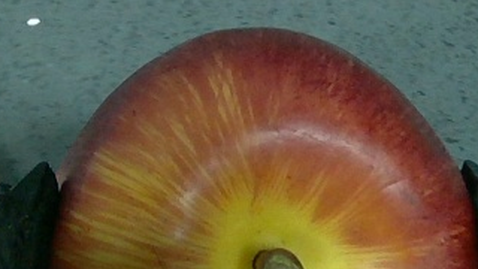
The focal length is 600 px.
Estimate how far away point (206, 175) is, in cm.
8.4
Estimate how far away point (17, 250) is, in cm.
7.7
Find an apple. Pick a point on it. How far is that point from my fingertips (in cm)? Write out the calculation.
Where the fingertips would meet: at (255, 186), depth ~ 10.2 cm
Apple: at (263, 233), depth ~ 8.3 cm
Ahead = object depth - fingertip depth = 8.3 - 10.2 = -1.9 cm
Right of the fingertips ~ -0.1 cm
Down from the fingertips ~ 0.3 cm
Total distance = sqrt(ahead**2 + right**2 + down**2) = sqrt((-1.9)**2 + (-0.1)**2 + 0.3**2) = 1.9 cm
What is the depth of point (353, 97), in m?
0.090
